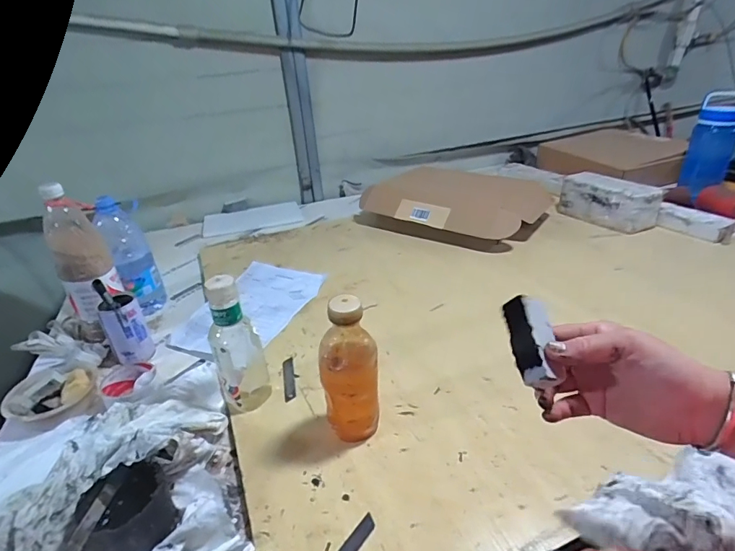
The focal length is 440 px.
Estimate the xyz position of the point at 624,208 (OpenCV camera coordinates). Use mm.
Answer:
(600, -156, 1036)

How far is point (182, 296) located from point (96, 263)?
0.768 ft

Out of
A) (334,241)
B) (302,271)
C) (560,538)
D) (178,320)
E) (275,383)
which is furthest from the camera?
(334,241)

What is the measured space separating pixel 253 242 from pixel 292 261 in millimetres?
158

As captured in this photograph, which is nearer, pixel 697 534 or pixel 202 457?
pixel 697 534

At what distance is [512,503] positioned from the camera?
1.651ft

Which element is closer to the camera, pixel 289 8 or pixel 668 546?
pixel 668 546

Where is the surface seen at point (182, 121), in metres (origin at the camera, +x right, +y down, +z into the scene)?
(-0.536, -0.447, 1.284)

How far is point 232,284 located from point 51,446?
35.4cm

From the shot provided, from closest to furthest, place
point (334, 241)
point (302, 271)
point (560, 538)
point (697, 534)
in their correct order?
point (697, 534) < point (560, 538) < point (302, 271) < point (334, 241)

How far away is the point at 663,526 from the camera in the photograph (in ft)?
1.186

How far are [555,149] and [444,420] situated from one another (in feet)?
4.031

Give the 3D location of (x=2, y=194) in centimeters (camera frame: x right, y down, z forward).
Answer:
(-93.3, -20.8, 113.4)

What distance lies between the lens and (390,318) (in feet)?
2.696

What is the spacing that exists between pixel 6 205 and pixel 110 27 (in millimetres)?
536

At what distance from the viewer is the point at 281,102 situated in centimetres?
124.5

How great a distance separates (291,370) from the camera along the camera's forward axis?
72.6 centimetres

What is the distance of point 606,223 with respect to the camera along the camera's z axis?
1.083m

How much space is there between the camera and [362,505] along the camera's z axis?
51.2 centimetres

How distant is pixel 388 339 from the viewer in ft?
2.524

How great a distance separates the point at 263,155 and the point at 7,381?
3.156 feet

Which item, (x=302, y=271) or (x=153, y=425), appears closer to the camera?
(x=153, y=425)

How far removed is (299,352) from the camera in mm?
772
